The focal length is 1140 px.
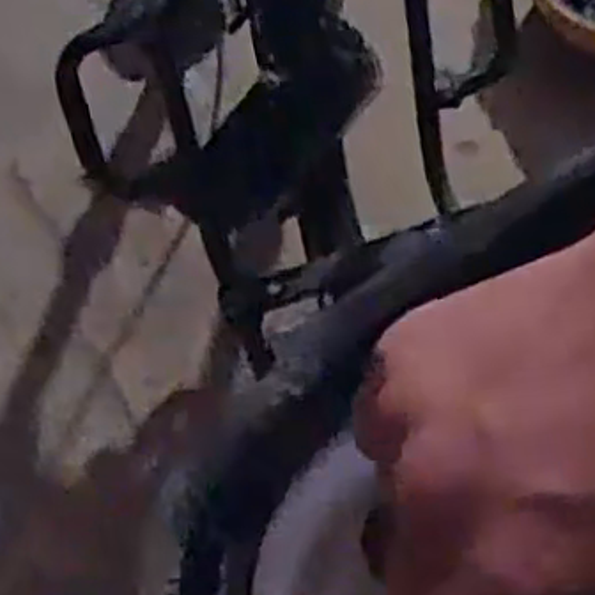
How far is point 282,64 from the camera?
0.877 metres

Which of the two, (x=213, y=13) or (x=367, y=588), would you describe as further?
(x=213, y=13)

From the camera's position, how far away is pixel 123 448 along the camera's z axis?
976mm

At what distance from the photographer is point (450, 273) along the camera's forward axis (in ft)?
3.005

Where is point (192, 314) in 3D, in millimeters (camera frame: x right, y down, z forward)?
(-93, 13, 1019)

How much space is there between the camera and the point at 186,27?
0.829 meters

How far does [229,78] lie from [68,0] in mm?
553

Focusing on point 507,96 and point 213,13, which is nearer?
point 213,13

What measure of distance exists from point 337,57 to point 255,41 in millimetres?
68

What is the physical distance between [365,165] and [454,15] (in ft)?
0.617

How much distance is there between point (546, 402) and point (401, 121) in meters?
0.878

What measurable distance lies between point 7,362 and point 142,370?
11.3cm

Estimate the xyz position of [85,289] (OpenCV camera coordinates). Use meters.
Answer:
(-0.184, -0.008, 1.008)

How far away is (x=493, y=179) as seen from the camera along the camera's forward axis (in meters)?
1.074

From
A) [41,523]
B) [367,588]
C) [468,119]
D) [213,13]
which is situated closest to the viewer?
[367,588]

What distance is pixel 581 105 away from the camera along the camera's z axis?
1075 mm

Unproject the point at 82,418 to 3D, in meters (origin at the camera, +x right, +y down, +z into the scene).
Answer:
(-0.180, 0.100, 0.984)

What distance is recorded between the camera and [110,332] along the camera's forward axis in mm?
1007

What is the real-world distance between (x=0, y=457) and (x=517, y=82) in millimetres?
577

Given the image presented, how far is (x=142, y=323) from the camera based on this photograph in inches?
39.86

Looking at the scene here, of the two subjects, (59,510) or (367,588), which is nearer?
(367,588)

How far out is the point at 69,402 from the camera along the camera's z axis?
98.8cm

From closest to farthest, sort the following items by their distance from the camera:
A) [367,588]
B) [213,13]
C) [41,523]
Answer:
[367,588]
[213,13]
[41,523]
